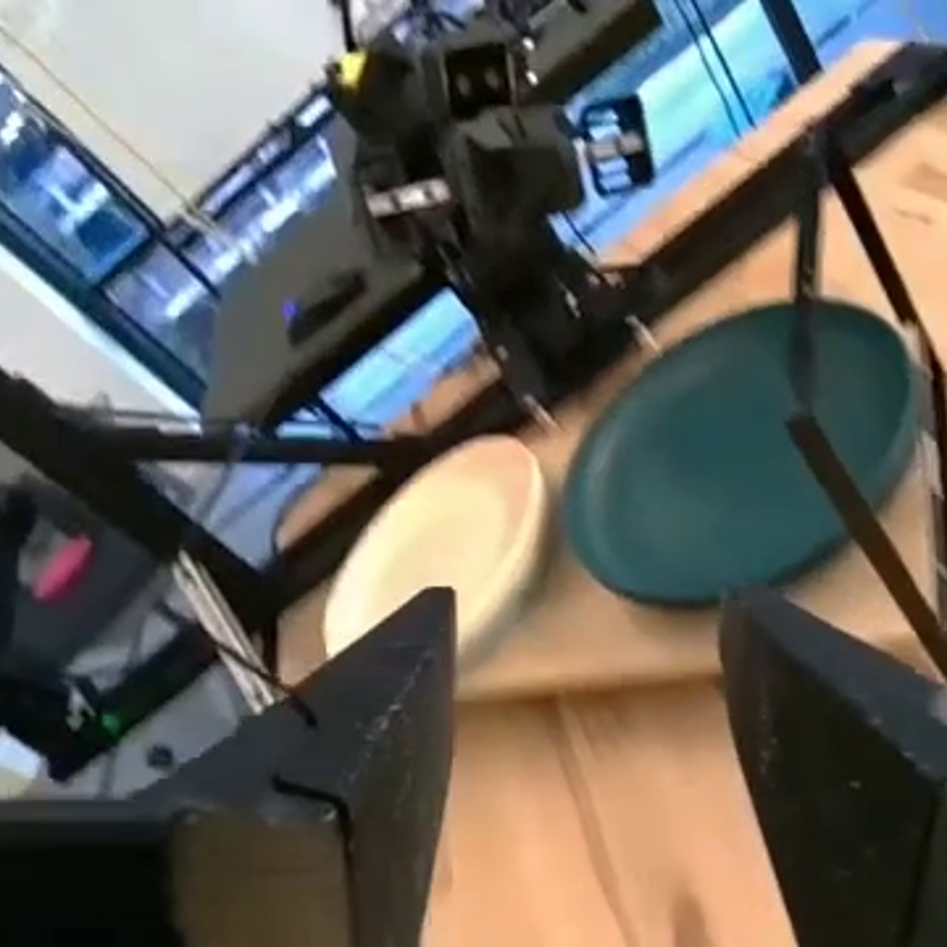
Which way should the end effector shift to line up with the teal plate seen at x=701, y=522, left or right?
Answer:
right
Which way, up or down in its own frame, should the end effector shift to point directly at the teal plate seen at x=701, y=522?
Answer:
down
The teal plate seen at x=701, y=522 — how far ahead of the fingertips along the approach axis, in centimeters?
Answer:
30.9
